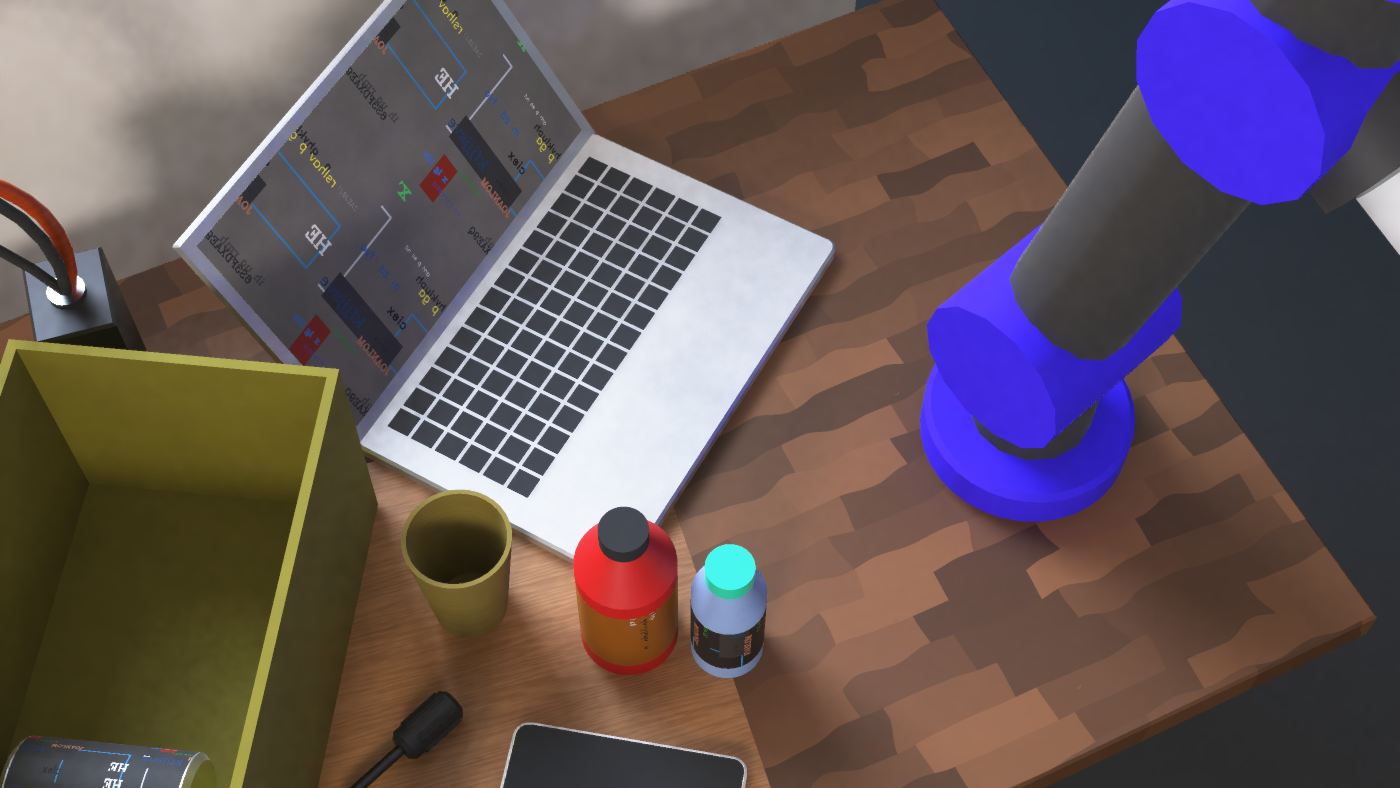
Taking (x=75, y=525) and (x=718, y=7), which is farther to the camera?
(x=718, y=7)

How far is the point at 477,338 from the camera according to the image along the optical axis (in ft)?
4.475

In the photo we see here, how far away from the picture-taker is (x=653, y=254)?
1401 millimetres

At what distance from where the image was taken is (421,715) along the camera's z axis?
120.9cm

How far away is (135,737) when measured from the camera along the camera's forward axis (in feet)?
4.010

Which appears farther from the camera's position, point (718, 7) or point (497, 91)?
point (718, 7)

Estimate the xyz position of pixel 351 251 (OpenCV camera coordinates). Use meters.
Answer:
(-0.231, -0.094, 1.307)

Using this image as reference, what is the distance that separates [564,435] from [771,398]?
0.146m

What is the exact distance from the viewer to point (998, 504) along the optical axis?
1291mm

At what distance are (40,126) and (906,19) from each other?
2.142ft

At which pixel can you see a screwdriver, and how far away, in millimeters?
[418,733], 1204 millimeters

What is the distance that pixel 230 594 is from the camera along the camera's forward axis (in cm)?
127.3

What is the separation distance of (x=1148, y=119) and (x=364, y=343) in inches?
22.60

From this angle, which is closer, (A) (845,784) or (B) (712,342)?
(A) (845,784)

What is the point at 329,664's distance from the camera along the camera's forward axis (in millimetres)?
1210

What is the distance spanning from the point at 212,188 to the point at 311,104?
0.985 feet

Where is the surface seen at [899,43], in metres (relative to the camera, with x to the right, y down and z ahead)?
(0.154, -0.271, 1.522)

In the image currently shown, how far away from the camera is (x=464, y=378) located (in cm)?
134.7

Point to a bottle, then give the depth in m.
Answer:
(728,613), 1.176 m
